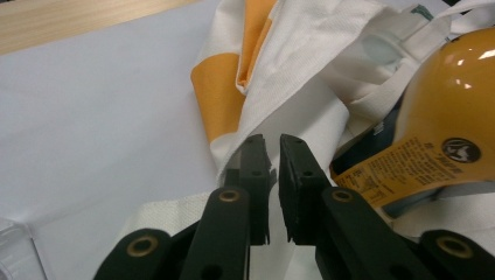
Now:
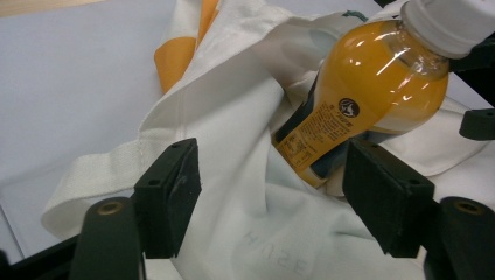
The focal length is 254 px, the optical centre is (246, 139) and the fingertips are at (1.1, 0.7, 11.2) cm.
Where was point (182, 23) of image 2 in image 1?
[222, 38]
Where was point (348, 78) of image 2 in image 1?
[464, 112]
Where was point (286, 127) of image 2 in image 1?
[348, 158]
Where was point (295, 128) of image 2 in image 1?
[364, 162]
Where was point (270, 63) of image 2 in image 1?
[327, 79]
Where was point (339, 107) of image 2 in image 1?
[442, 148]
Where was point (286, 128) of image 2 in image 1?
[349, 159]
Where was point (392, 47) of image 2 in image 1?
out of view
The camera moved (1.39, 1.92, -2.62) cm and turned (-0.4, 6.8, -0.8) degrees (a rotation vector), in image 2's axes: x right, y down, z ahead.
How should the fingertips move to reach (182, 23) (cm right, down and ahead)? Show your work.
Same point in image 1: (222, 38)
Lens distortion: small
Without the rotation = (222, 38) rotated by (0.4, -6.8, 0.8) degrees = (192, 34)
Disparity in y = 34 − 23 = 11 px
Pixels from centre = 34 − 139 = -105 px
Depth = (focal length × move down − pixels from centre × move ahead) / disparity = (254 × 1.92 − (-105) × (-2.62)) / 11 = (487.68 − 275.1) / 11 = 212.58 / 11 = 19.3 cm
Right of the camera = (x − centre x) × depth / focal length = (182 − 246) × 19.3 / 254 = -4.9 cm
Down from the camera = (y − centre y) × depth / focal length = (23 − 139) × 19.3 / 254 = -8.8 cm
From the fingertips = (right, down, depth) − fingertips = (-4.9, -8.8, 19.3) − (1.1, 0.7, 11.2) = (-6.0, -9.5, 8.1) cm
Between the fingers? no
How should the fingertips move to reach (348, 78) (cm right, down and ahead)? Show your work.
Same point in image 1: (464, 112)
Lens distortion: small
Without the rotation = (464, 112) rotated by (0.4, -6.8, 0.8) degrees = (417, 115)
Disparity in x = 417 − 348 = 69 px
Pixels from centre = 417 − 246 = 171 px
Depth = (focal length × move right − pixels from centre × move ahead) / disparity = (254 × 1.39 − 171 × (-2.62)) / 69 = (353.06 − (-448.02)) / 69 = 801.08 / 69 = 11.6 cm
Right of the camera = (x − centre x) × depth / focal length = (348 − 246) × 11.6 / 254 = 4.7 cm
Down from the camera = (y − centre y) × depth / focal length = (78 − 139) × 11.6 / 254 = -2.8 cm
From the fingertips = (right, down, depth) − fingertips = (4.7, -2.8, 11.6) − (1.1, 0.7, 11.2) = (3.6, -3.5, 0.4) cm
Between the fingers? no
